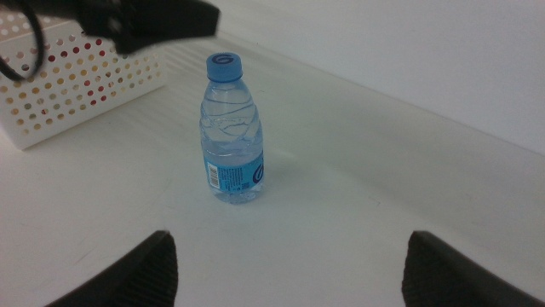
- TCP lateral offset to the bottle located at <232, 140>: 4.7 cm left.
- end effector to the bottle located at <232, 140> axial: 25.8 cm.
